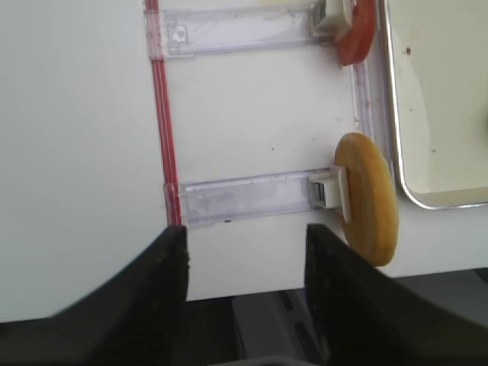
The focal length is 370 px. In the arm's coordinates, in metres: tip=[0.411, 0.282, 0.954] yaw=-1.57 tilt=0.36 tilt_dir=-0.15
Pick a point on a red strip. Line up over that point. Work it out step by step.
Red strip: at (173, 209)
Where the gripper would land: (230, 193)
Gap right in the image ≈ -0.048 m
Gap up in the image ≈ -0.013 m
Image right, in the arm's axes = (cos(yaw), sin(yaw)) = (cos(-1.57), sin(-1.57)) = (0.001, -1.000)
Image up, in the arm's axes = (-sin(yaw), cos(yaw)) = (1.000, 0.001)
Move = gap right * image right + gap up * image up = -0.048 * (0.001, -1.000) + (-0.013) * (1.000, 0.001) = (-0.013, 0.048) m
Goal = tip + move = (0.411, 0.282) + (-0.013, 0.048) = (0.398, 0.330) m
Length of the move = sqrt((-0.013)^2 + 0.048^2) = 0.050 m
Lined up to begin with (within 0.02 m)? 0.050 >= 0.02, so no
